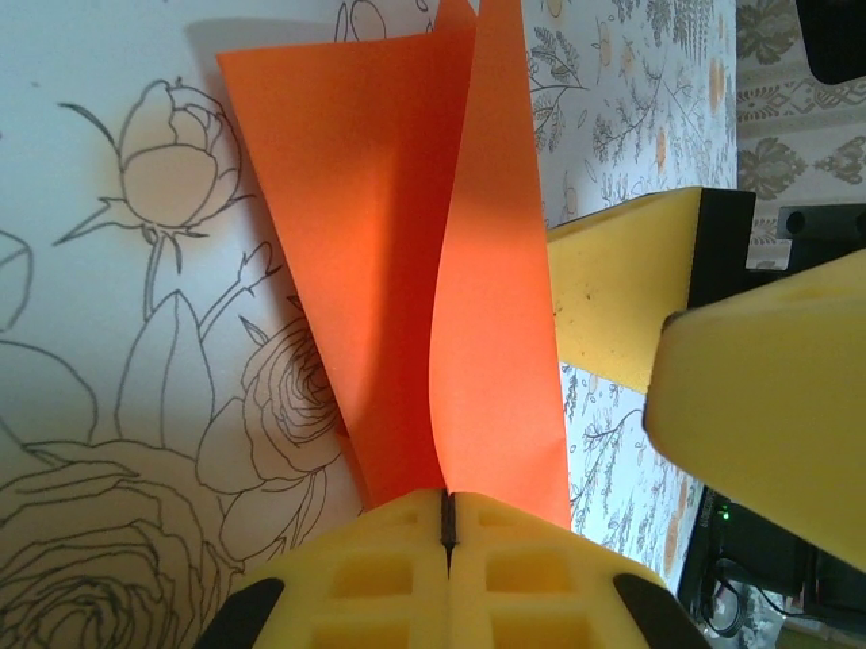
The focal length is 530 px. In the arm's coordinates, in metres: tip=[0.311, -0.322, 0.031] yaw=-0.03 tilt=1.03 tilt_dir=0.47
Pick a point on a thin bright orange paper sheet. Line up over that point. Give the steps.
Thin bright orange paper sheet: at (393, 148)
Where the gripper would land: (381, 501)
Offset right in the picture ≈ -0.006 m (measured parallel to the ground, though from here the point appears right of the landing spot)
Offset up in the picture ≈ 0.065 m
Picture right, in the arm's axes = (cos(yaw), sin(yaw)) = (cos(-0.03), sin(-0.03)) = (1.000, -0.030)
Picture up, in the arm's axes = (-sin(yaw), cos(yaw)) = (0.030, 1.000)
Move = offset right × picture right + offset up × picture up = -0.006 × (1.000, -0.030) + 0.065 × (0.030, 1.000) = (-0.004, 0.065) m
New position = tip + move = (0.311, -0.322) + (-0.004, 0.065) = (0.307, -0.257) m
Length of the move = √((-0.004)² + 0.065²) = 0.065 m
Lined up to begin with (within 0.02 m)? 0.065 ≥ 0.02, so no
